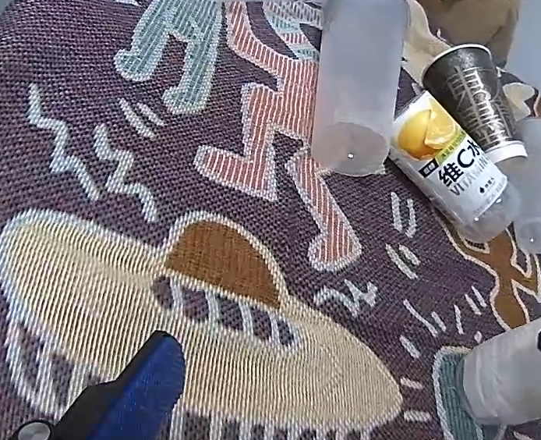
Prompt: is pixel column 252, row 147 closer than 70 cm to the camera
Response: Yes

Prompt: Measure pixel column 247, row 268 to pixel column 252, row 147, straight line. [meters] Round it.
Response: Approximately 0.09 m

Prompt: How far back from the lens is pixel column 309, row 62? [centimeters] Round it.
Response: Approximately 41 cm

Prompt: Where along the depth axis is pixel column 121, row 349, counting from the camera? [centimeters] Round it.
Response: Approximately 20 cm

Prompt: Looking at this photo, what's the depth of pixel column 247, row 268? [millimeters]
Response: Approximately 266 mm

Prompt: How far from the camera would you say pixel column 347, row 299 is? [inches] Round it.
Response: Approximately 11 in

